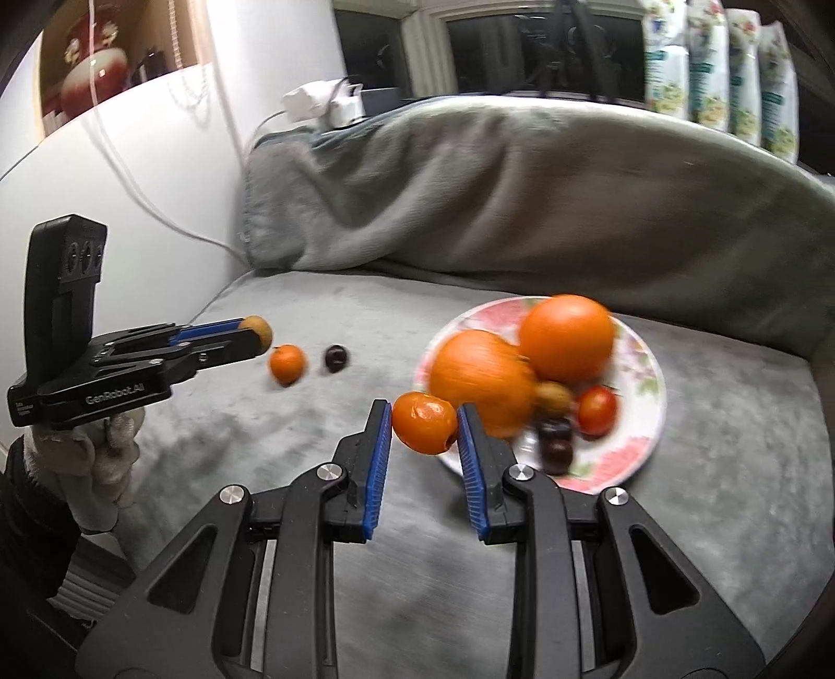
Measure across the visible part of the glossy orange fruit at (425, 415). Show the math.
True size ≈ 2.4 cm
Endpoints: (419, 453), (429, 394)
Size in the image = sqrt((429 - 419)^2 + (453 - 394)^2) = 60 px
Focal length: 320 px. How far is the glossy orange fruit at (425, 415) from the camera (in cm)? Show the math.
Distance from the camera = focal length * true size / size in the image = 320 * 2.4 / 60 = 12.8 cm
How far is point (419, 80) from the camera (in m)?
0.81
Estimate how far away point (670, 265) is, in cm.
22.5
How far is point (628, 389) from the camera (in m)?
0.20
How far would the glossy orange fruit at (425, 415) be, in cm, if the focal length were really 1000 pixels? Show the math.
Distance from the camera = focal length * true size / size in the image = 1000 * 2.4 / 60 = 40.0 cm
